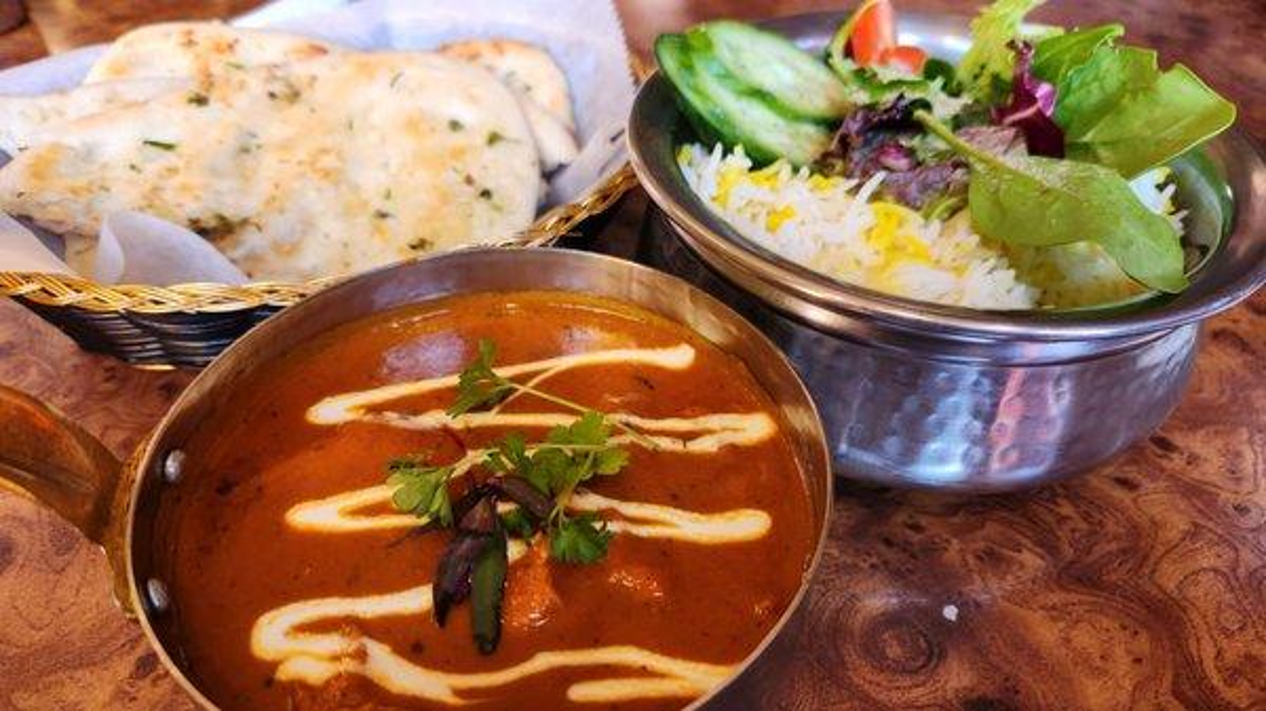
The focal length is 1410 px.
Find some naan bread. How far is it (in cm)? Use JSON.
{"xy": [285, 47], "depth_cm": 43.2}
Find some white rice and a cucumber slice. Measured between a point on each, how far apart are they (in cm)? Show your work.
White rice: at (902, 237), depth ~ 33.8 cm
Cucumber slice: at (735, 108), depth ~ 35.8 cm
Difference in the image plane ~ 5.2 cm
Depth difference = 35.8 - 33.8 = 2.0 cm
Total distance = sqrt(difference in the image plane**2 + depth difference**2) = sqrt(5.2**2 + 2.0**2) = 5.6 cm
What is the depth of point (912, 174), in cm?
35.7
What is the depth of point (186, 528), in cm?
26.8
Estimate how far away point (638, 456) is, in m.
0.28
